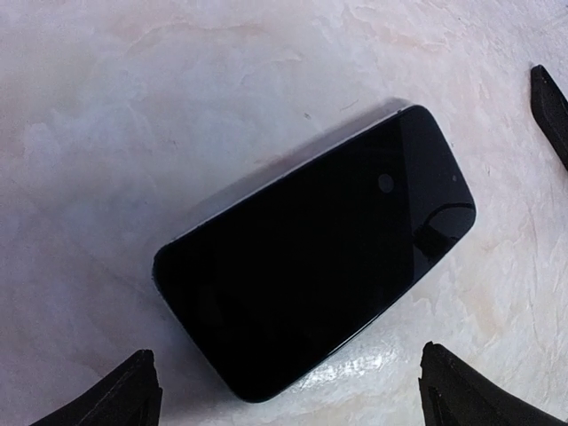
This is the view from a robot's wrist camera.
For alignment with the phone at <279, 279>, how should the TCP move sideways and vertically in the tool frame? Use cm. 0.3 centimetres to the left and 1.7 centimetres up, then it's aligned.
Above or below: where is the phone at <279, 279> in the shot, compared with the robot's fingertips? The phone at <279, 279> appears above the robot's fingertips in the shot.
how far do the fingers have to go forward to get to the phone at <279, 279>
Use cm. That'd be 2.7 centimetres.
